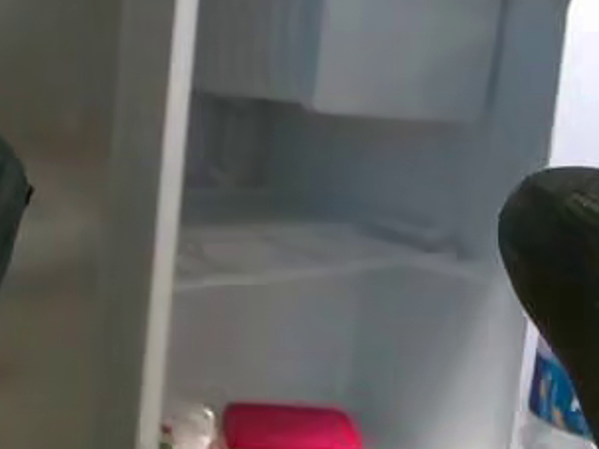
<question>Ranking point (x=261, y=70) and point (x=182, y=93) by distance from the camera, which comes out farther?</question>
<answer>point (x=261, y=70)</answer>
<question>is point (x=133, y=4) further away than 55 cm from cam
Answer yes or no.</question>
<answer>No.</answer>
<question>How much farther into the scene does point (x=127, y=347) lie than point (x=594, y=400)? In cm, please.</question>
<answer>23.4</answer>
<question>Depth-wise, which is further back, point (x=524, y=299) or point (x=455, y=18)?</question>
<answer>point (x=455, y=18)</answer>
<question>Measure the straight-line distance from point (x=455, y=18) to point (x=594, y=400). In cm, please.</question>
<answer>51.8</answer>
<question>How far is point (x=182, y=93) to point (x=261, y=70)? In cm, please.</question>
<answer>24.3</answer>
